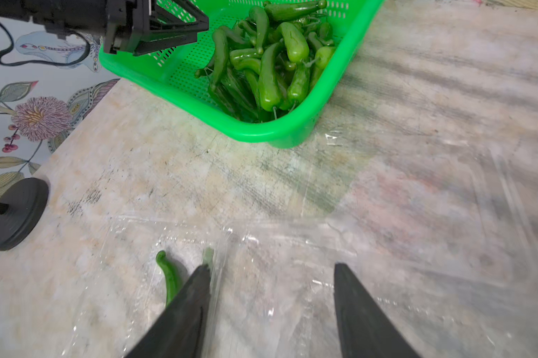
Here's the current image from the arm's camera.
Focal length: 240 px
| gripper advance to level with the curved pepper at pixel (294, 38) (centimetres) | 20.5 |
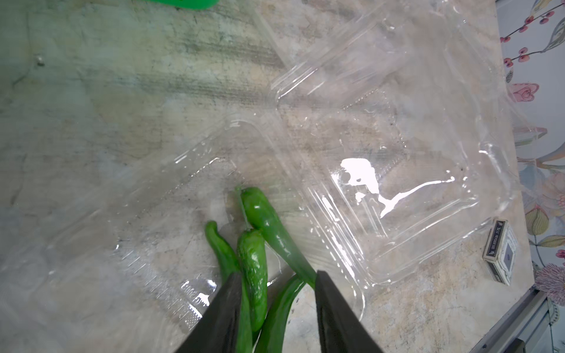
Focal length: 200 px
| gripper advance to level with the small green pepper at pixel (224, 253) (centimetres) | 3.9 |
